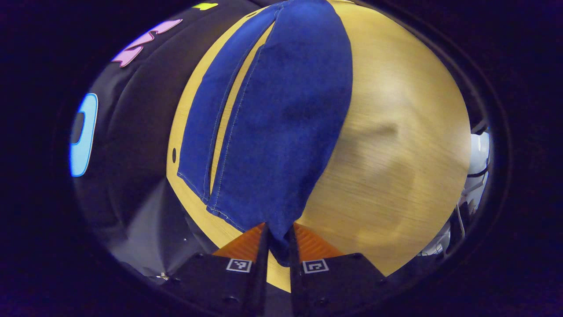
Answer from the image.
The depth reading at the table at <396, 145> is 8 centimeters.
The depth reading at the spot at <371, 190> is 9 centimeters.
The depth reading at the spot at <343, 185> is 10 centimeters.
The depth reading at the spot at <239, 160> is 17 centimeters.
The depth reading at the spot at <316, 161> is 12 centimeters.
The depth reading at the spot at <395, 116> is 8 centimeters.
